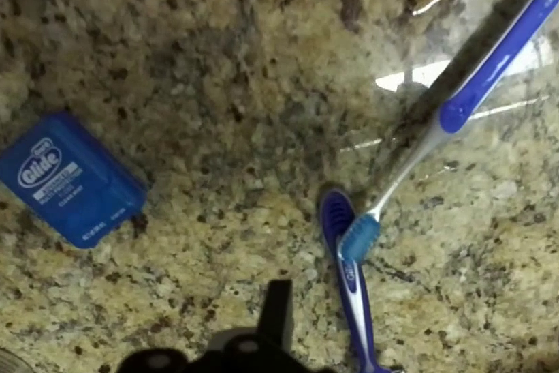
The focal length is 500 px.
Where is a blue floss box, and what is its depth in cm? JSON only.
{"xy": [67, 179], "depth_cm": 20.7}
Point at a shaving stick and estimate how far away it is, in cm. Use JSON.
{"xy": [362, 323], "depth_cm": 24.2}
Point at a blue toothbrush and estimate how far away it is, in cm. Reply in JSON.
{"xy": [491, 70], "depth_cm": 19.5}
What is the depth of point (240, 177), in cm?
22.8
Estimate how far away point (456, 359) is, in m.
0.282
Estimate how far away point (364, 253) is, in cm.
22.4
